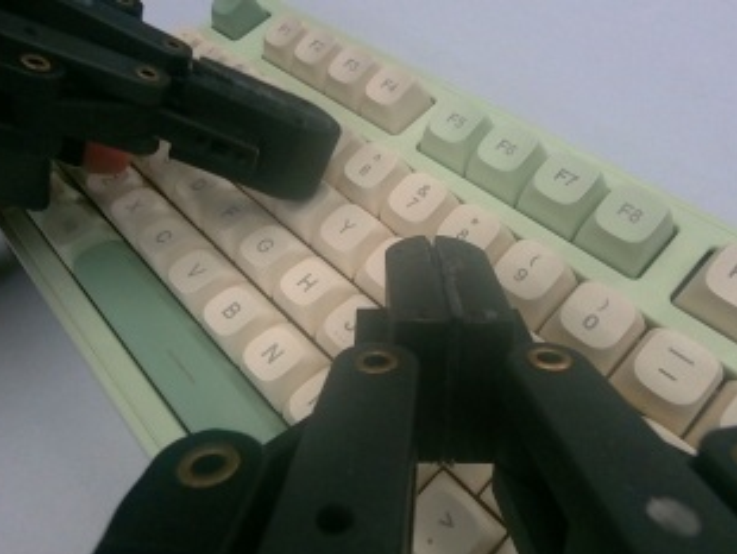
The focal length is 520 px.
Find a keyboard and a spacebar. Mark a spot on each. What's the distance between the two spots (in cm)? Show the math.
Keyboard: pixel (208, 279), depth ~ 14.2 cm
Spacebar: pixel (215, 400), depth ~ 12.5 cm
Difference in the image plane ~ 3.1 cm
Depth difference = 14.2 - 12.5 = 1.7 cm
Straight-line distance = sqrt(difference in the image plane**2 + depth difference**2) = sqrt(3.1**2 + 1.7**2) = 3.5 cm
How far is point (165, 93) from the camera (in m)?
0.12
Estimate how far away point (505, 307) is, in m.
0.08
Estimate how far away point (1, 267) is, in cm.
19.5
